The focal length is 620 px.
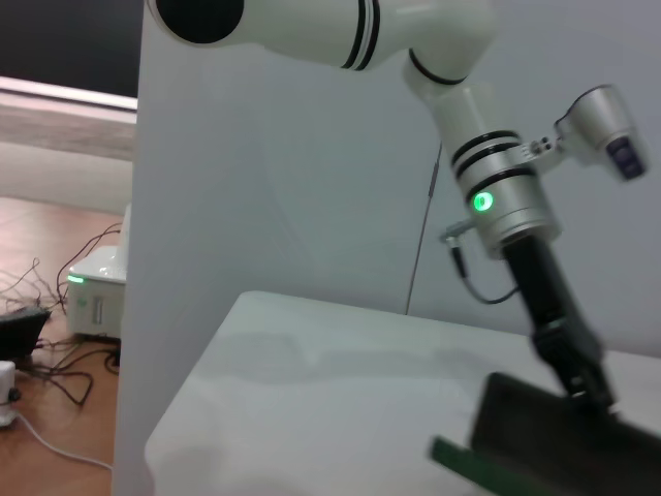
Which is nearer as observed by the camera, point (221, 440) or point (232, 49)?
point (221, 440)

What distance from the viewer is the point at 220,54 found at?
0.759 metres

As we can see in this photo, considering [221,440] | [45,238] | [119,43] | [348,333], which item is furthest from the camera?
[119,43]

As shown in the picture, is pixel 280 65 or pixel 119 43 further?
pixel 119 43

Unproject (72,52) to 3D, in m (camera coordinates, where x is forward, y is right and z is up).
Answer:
(4.719, -1.978, 1.485)

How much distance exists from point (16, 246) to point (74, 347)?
1117 millimetres

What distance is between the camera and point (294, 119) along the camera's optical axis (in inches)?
30.76

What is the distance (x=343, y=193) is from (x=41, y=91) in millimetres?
4919

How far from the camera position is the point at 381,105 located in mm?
773

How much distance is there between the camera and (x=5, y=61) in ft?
15.668

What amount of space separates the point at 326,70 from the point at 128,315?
43.3 cm

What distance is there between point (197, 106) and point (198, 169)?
0.079m

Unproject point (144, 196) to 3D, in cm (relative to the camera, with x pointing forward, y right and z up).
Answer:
(82.0, -25.3, 7.1)

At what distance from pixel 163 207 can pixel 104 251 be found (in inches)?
68.74

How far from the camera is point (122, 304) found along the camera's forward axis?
220.6 cm

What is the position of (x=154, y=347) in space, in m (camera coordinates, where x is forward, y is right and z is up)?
(0.886, -0.258, -0.137)

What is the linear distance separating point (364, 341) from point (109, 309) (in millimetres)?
1702

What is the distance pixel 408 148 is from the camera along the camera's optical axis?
787 mm

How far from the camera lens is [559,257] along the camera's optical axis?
0.823 meters

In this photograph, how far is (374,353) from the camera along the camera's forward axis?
70.4 centimetres

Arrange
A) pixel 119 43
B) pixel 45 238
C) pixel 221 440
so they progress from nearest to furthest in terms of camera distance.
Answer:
pixel 221 440, pixel 45 238, pixel 119 43

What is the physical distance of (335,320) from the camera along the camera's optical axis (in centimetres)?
77.9

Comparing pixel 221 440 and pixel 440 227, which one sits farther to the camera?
pixel 440 227
